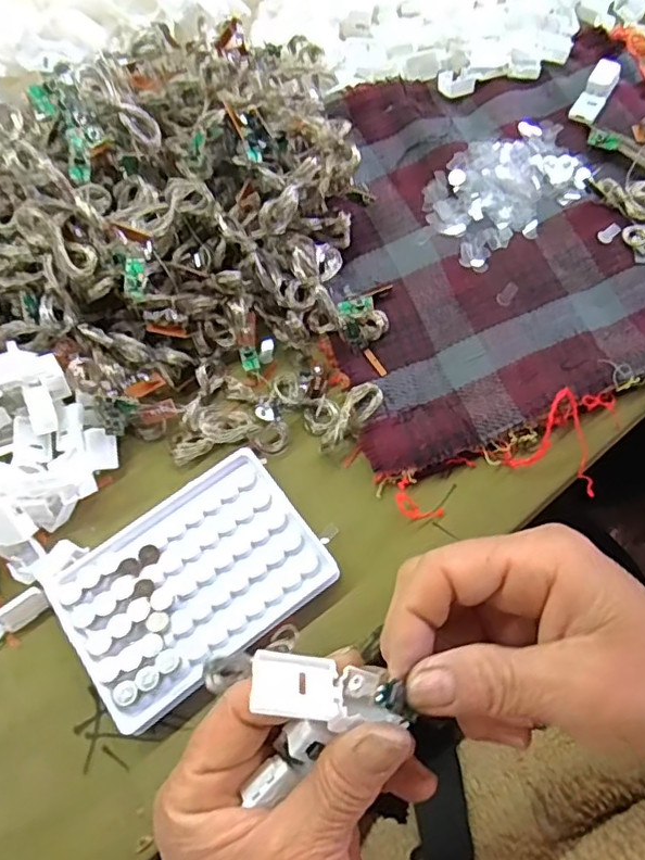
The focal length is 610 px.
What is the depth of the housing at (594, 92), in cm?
46.6
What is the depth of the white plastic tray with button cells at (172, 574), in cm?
33.1
